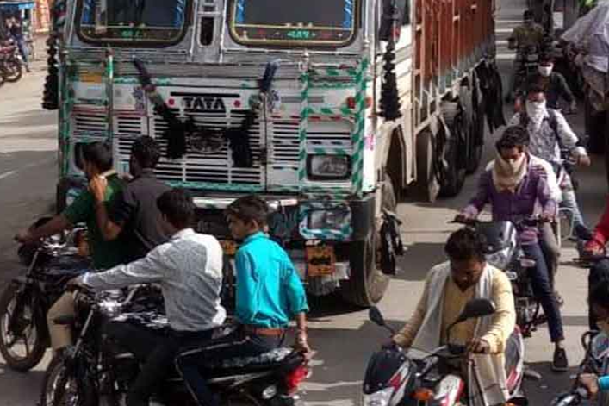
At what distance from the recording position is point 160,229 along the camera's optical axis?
7932 mm

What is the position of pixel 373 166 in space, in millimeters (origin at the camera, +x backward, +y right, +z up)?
(-10039, 516, 269)

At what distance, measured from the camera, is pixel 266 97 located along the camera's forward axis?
9.82 metres

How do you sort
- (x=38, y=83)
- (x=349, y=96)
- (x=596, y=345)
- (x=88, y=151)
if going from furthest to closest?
(x=38, y=83)
(x=349, y=96)
(x=88, y=151)
(x=596, y=345)

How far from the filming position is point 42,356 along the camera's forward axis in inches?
361

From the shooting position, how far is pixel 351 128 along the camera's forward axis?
9740mm

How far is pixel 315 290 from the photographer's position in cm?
985

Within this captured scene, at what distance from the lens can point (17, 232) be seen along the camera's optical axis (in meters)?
13.7

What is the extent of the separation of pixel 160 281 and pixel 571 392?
246 cm

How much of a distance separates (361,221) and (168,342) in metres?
3.33

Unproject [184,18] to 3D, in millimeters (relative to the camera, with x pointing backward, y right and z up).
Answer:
(-10118, -897, 1378)

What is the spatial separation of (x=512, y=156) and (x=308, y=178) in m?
1.90

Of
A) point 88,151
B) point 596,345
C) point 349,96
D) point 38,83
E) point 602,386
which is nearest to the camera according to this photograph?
point 602,386

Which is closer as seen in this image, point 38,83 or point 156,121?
point 156,121

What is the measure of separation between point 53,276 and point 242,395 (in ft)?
7.47

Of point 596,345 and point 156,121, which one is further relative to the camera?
point 156,121

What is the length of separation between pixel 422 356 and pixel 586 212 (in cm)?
868

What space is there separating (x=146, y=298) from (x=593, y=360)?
2.93 meters

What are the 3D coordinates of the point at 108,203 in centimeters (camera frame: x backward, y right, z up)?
(-813, -118, -1)

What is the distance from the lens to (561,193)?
30.5 feet

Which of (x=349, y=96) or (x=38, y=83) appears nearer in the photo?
(x=349, y=96)

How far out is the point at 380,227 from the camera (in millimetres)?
10805

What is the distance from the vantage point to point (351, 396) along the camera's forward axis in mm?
8595
